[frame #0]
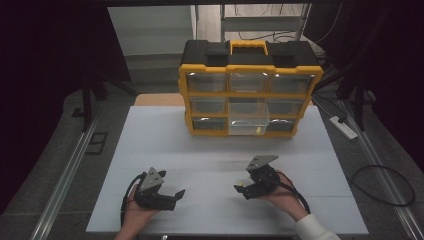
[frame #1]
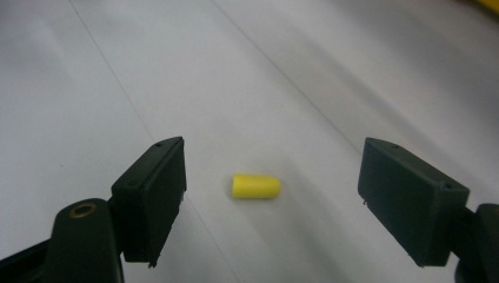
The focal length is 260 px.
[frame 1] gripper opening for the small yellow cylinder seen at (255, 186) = 1.2 cm
